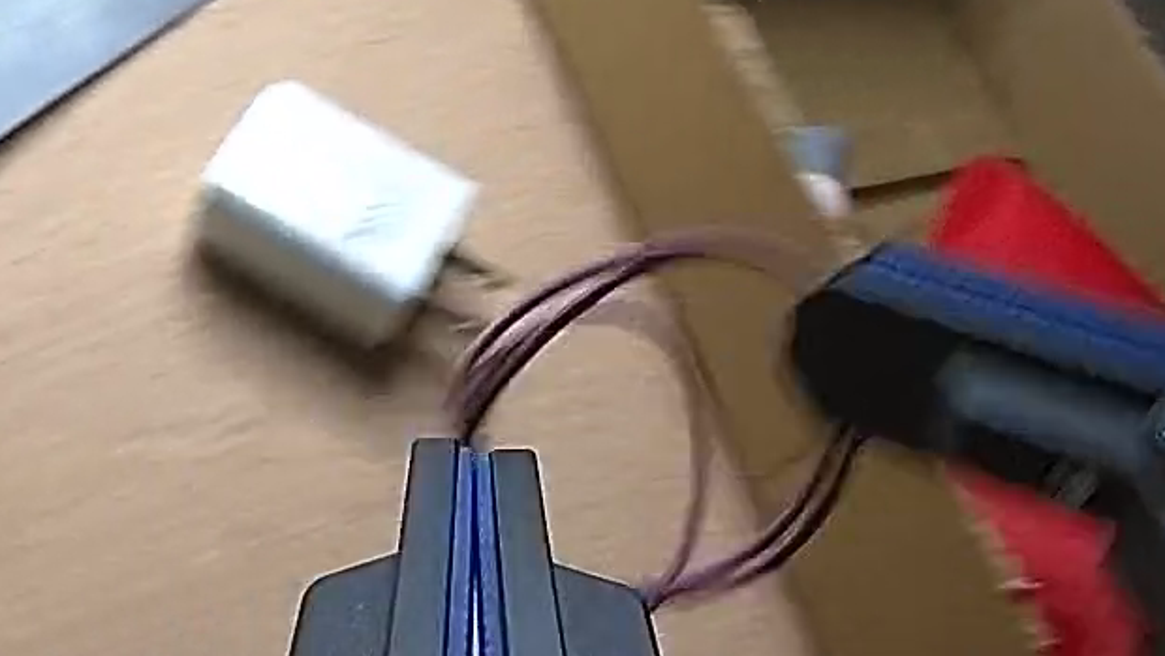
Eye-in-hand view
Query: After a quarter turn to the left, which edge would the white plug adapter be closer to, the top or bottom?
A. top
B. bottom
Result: B
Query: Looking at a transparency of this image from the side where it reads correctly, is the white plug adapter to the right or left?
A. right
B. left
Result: B
